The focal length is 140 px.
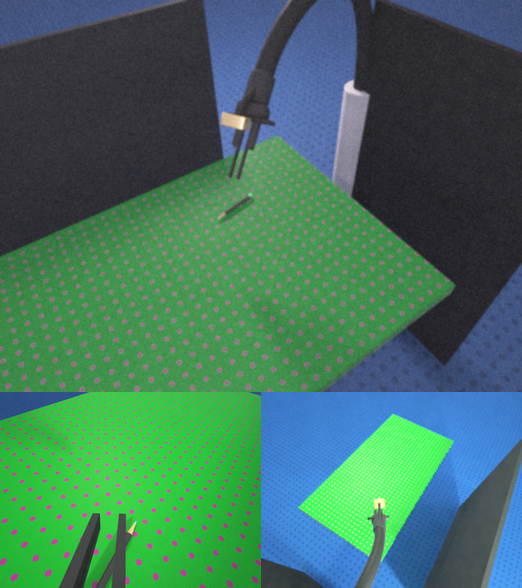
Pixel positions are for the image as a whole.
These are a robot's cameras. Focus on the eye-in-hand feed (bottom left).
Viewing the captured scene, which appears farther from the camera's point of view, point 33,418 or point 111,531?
point 33,418

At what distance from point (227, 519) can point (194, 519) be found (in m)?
0.050

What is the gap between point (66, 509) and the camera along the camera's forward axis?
0.633ft

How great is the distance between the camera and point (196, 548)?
17.5cm

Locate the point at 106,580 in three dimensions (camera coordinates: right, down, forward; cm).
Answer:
(-2.4, 9.1, 14.2)

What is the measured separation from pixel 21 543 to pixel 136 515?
0.460 feet

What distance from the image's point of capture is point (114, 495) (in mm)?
212

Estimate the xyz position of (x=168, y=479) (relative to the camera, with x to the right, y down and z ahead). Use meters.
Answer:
(0.065, -0.018, 0.241)

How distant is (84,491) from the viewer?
21.2 cm

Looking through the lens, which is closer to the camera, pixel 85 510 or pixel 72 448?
pixel 85 510

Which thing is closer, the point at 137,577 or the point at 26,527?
the point at 137,577

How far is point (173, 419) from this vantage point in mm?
372

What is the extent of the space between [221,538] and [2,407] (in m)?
2.641

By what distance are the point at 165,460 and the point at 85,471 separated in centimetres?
15.1

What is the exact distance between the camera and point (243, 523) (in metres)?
0.202

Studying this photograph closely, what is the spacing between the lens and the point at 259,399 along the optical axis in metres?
0.519

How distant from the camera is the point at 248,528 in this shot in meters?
0.197

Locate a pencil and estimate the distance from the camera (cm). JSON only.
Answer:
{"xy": [110, 565], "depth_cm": 14.9}
